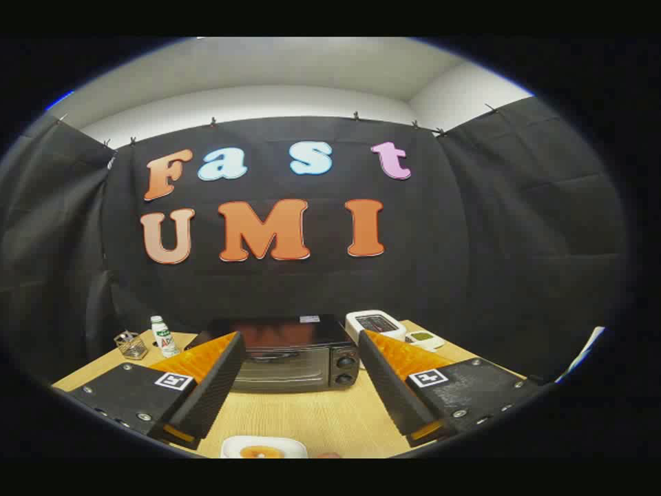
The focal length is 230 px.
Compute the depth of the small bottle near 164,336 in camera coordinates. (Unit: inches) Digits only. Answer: 19.2
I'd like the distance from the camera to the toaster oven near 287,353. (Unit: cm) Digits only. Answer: 38.5
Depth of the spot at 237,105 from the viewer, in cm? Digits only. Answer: 105.6
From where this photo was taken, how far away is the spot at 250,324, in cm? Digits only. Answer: 53.2
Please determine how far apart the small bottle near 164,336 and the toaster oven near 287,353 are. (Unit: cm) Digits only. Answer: 43.2
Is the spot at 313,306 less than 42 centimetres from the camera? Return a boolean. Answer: False
